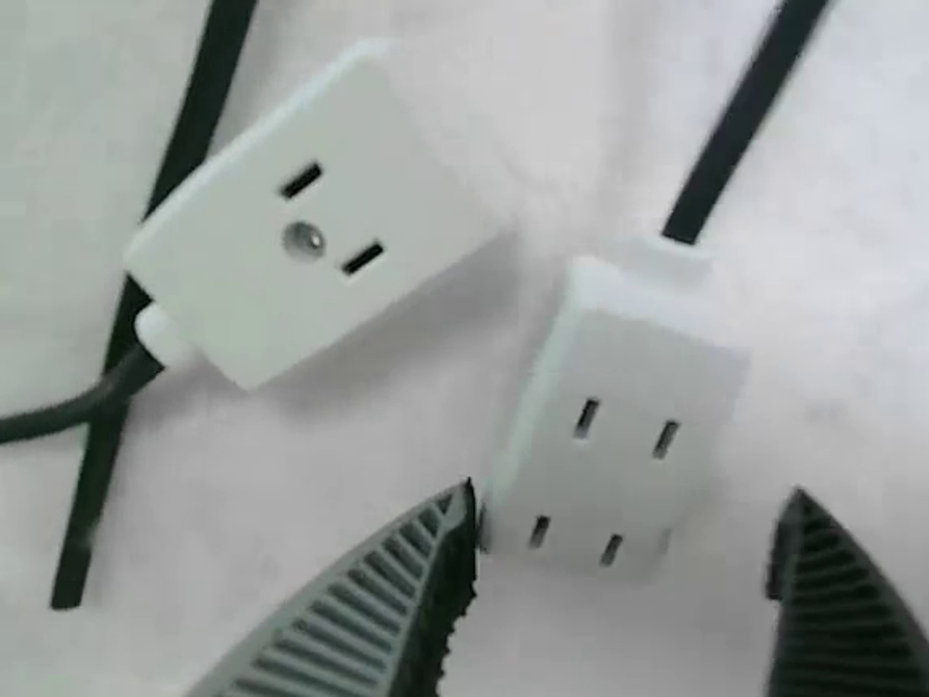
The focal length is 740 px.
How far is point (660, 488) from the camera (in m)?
0.110
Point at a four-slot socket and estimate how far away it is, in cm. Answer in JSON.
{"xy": [626, 423], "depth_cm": 10.6}
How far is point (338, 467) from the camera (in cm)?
12.8
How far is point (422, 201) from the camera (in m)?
0.090
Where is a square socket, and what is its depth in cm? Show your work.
Pixel: (308, 237)
Edge pixels: (240, 135), (380, 316)
Size in the image = √((380 − 240)² + (316 − 135)²) = 229 px
Actual size ≈ 2.7 cm
Distance from the camera = focal length × actual size ÷ size in the image = 740 × 2.7 ÷ 229 = 8.7 cm
